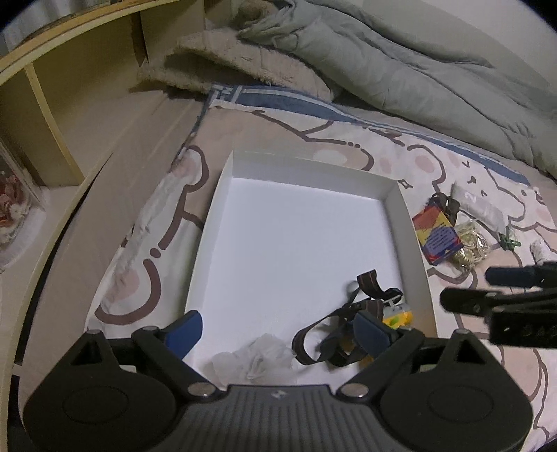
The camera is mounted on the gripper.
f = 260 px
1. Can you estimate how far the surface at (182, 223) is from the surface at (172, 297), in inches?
around 4.0 inches
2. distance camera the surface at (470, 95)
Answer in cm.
around 54.5 centimeters
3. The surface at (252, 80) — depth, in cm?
around 50.7 centimeters
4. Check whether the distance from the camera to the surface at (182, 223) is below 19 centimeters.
no
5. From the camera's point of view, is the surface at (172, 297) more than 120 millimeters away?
yes
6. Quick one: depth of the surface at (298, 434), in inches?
around 1.8 inches
